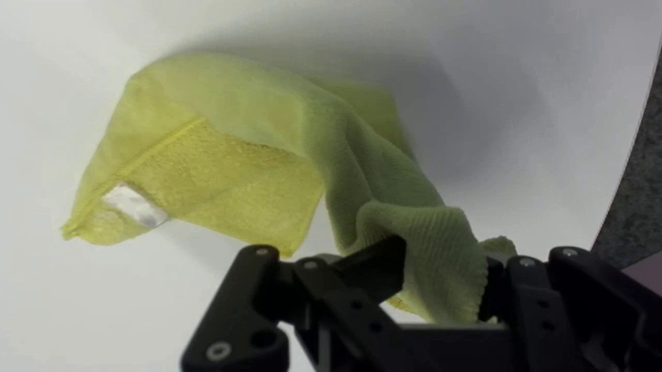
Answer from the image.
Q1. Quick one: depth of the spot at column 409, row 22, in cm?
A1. Approximately 22.6cm.

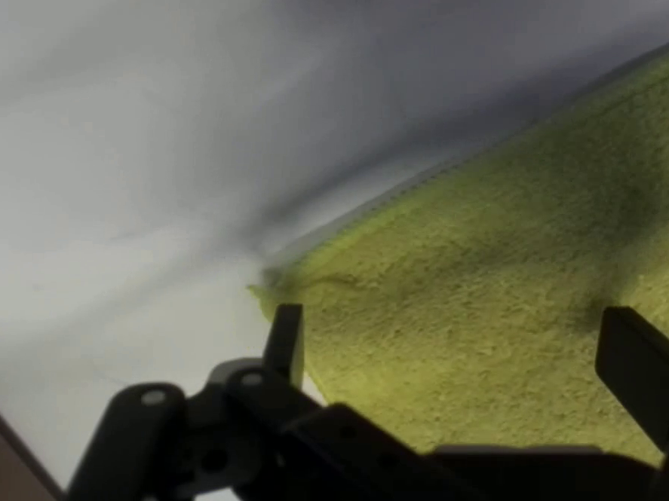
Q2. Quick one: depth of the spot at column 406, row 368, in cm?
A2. Approximately 18.4cm.

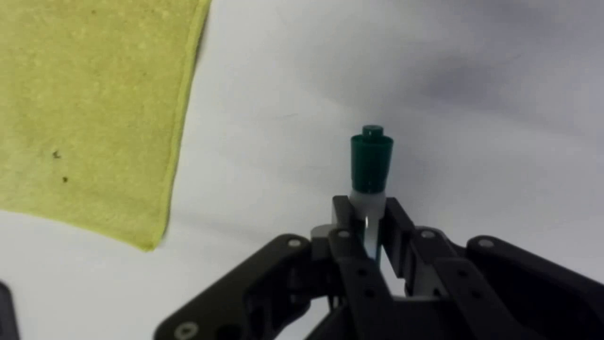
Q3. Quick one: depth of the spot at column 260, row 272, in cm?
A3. Approximately 10.3cm.

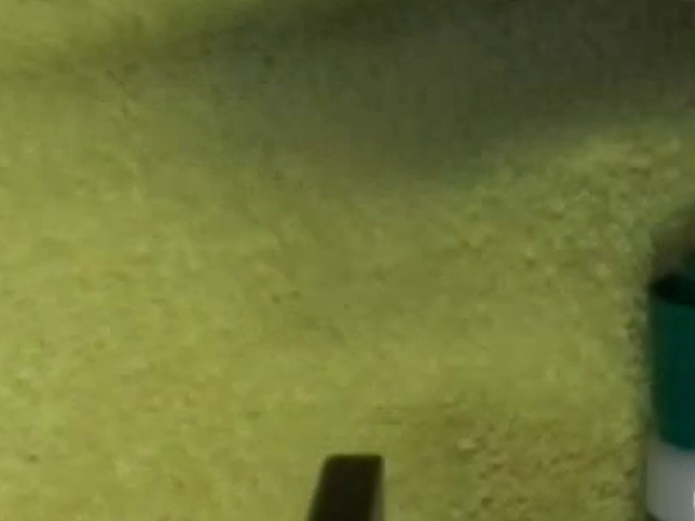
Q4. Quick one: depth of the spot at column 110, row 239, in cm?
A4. Approximately 19.2cm.

